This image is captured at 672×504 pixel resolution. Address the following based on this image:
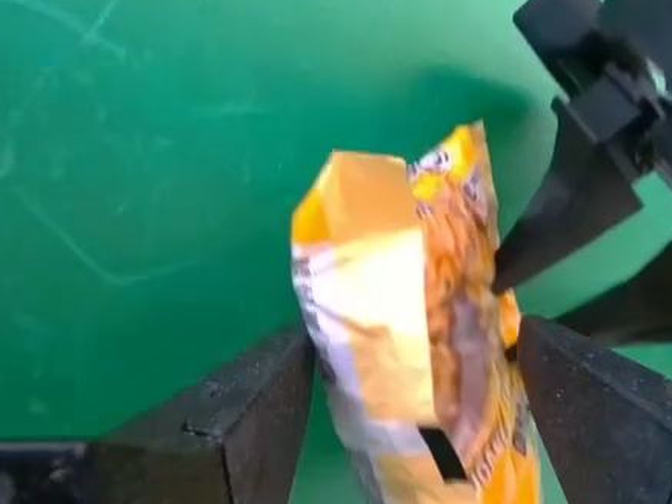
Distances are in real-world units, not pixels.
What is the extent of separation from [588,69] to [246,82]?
12.3cm

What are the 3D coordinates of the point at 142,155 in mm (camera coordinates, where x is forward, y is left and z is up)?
(145, 54, 27)

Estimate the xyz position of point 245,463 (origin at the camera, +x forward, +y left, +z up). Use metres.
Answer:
(0.067, 0.012, -0.028)

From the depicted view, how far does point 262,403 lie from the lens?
7.2 cm

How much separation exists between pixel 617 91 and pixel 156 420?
0.165m

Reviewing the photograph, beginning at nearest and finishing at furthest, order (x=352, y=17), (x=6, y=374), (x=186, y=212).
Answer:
(x=6, y=374)
(x=186, y=212)
(x=352, y=17)

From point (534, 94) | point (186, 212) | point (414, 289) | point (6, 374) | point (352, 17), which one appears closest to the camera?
point (414, 289)

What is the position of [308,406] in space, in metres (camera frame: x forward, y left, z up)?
(0.099, 0.005, -0.031)

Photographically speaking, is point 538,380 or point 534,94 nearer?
point 538,380

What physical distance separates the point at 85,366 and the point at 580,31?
0.626ft

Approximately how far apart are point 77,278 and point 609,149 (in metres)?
0.165

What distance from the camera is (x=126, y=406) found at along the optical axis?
13.8 centimetres

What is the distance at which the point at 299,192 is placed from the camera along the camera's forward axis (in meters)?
0.166

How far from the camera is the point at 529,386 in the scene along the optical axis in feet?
0.319

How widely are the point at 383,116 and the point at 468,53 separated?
58 millimetres

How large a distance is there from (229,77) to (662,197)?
0.255 meters

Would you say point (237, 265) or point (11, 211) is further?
point (237, 265)

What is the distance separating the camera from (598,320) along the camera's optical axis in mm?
159

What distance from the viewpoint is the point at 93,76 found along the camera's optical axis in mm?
140

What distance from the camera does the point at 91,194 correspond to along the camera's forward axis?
0.138m

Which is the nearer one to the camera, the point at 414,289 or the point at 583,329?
the point at 414,289

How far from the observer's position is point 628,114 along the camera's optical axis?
0.504 ft

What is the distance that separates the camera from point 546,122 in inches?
9.12
